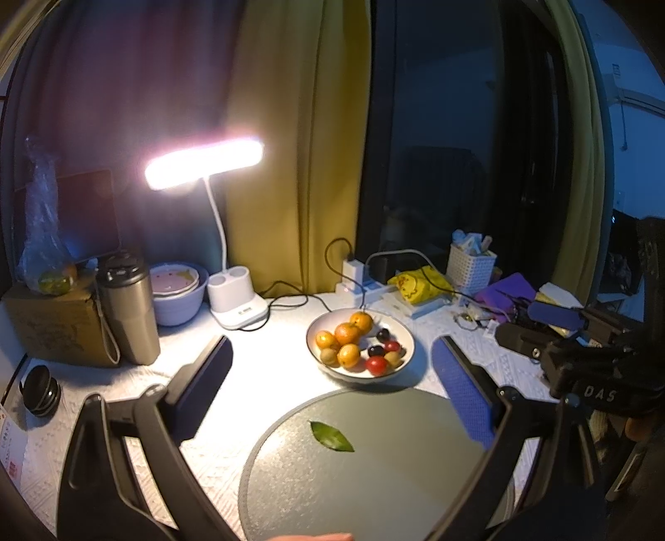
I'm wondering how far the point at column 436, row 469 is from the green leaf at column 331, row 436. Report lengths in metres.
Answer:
0.133 m
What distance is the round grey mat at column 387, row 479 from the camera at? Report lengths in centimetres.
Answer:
20.1 cm
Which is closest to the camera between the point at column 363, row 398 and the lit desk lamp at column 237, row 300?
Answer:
The point at column 363, row 398
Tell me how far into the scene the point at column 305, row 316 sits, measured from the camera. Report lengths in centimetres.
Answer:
50.3 cm
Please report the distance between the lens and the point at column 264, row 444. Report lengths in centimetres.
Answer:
23.7 cm
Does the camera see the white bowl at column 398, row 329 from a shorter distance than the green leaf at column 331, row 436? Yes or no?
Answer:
No
